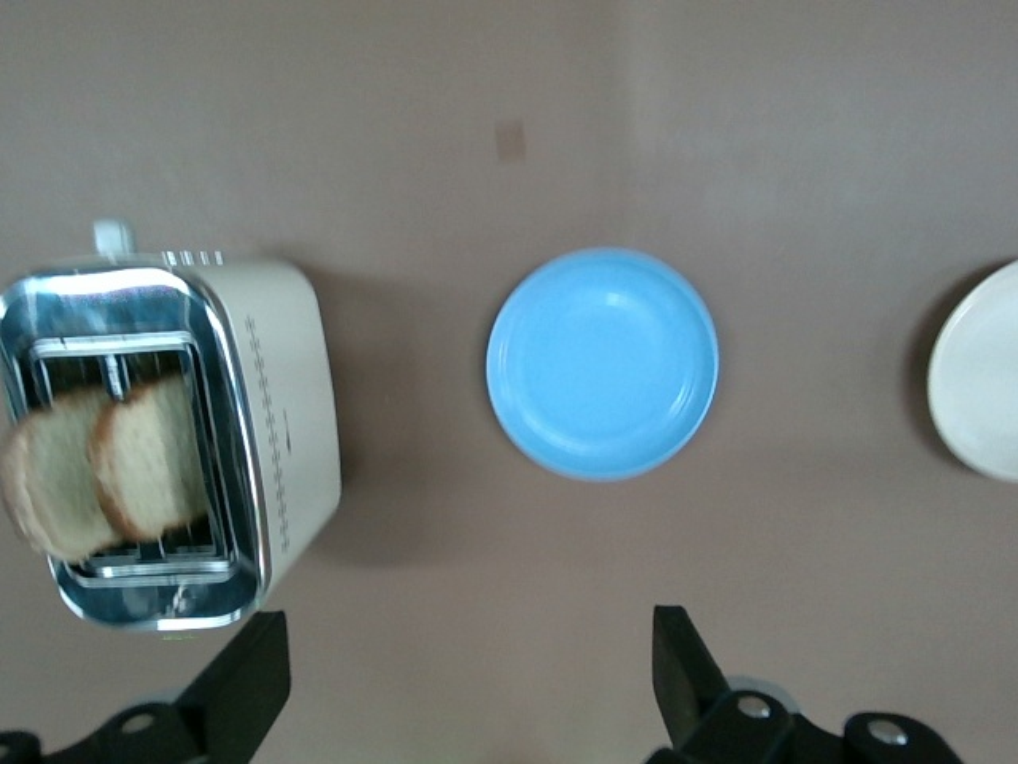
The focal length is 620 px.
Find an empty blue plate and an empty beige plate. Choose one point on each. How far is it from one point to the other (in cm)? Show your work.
Empty blue plate: pixel (602, 363), depth ≈ 54.3 cm
Empty beige plate: pixel (986, 374), depth ≈ 52.9 cm
Difference across the image ≈ 33.2 cm
Depth difference = 54.3 − 52.9 = 1.4 cm
Straight-line distance = √(difference across the image² + depth difference²) = √(33.2² + 1.4²) = 33.2 cm
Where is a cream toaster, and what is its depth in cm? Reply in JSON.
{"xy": [287, 414], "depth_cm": 44.9}
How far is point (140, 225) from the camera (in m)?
0.538
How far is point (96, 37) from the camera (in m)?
0.507
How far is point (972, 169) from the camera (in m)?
0.508
